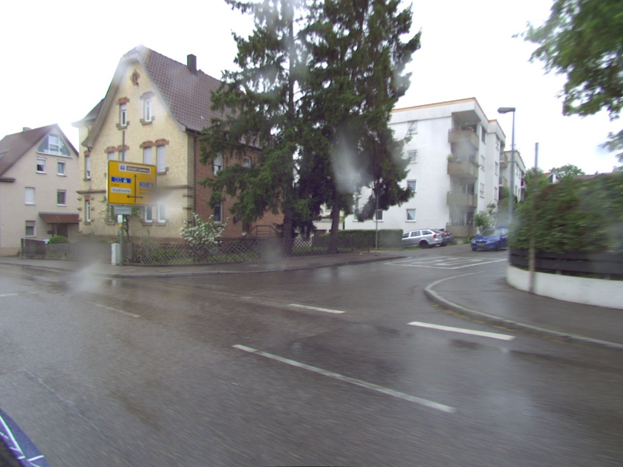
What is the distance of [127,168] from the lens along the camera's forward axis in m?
19.4

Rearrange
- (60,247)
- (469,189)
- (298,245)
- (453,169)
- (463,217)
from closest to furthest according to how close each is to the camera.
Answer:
(298,245) → (60,247) → (453,169) → (469,189) → (463,217)

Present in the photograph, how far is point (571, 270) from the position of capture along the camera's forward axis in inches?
301

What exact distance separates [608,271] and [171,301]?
69.0ft

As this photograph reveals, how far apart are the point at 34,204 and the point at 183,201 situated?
76.9 feet

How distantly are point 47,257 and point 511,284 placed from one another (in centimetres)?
2929

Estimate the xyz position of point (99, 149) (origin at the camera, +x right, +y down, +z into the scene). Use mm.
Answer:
(-14504, -5625, 26652)

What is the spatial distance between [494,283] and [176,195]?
18.2m

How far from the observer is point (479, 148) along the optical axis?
37.0 m

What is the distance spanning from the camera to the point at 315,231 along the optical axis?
2317 cm

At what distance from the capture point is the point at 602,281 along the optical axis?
22.0 feet

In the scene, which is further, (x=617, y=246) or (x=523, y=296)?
(x=523, y=296)

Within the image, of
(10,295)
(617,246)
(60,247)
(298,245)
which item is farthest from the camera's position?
(60,247)

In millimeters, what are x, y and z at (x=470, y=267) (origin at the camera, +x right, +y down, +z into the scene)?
(6530, 1348, 15878)

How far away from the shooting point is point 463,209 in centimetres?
3802

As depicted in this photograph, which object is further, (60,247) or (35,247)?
(35,247)

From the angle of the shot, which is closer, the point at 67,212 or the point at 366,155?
the point at 366,155

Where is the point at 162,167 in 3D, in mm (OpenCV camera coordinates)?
(-9031, -3914, 23599)

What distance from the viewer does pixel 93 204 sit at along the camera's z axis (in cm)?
2708

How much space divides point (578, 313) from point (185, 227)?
1591 cm

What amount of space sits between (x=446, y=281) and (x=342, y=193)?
732 cm

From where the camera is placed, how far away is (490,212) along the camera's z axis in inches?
1404

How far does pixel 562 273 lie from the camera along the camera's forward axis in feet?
25.8
